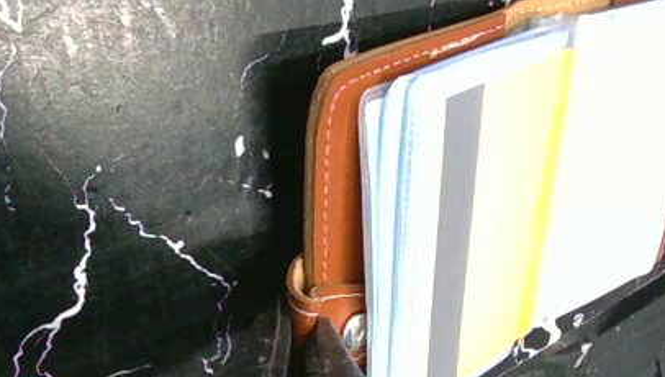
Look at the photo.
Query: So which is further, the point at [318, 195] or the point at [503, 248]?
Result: point at [503, 248]
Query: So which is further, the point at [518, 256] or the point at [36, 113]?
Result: point at [518, 256]
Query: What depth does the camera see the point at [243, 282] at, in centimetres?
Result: 15.1
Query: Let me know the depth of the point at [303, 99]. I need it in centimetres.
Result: 14.3
